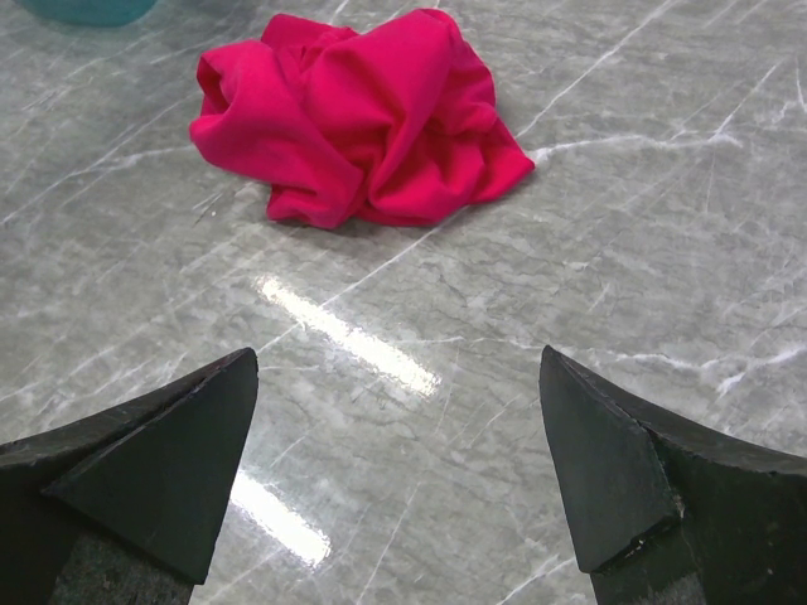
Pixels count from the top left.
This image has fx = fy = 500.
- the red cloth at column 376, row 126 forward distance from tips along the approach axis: 0.236 m.
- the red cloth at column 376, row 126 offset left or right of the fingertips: 0.023 m to the left.
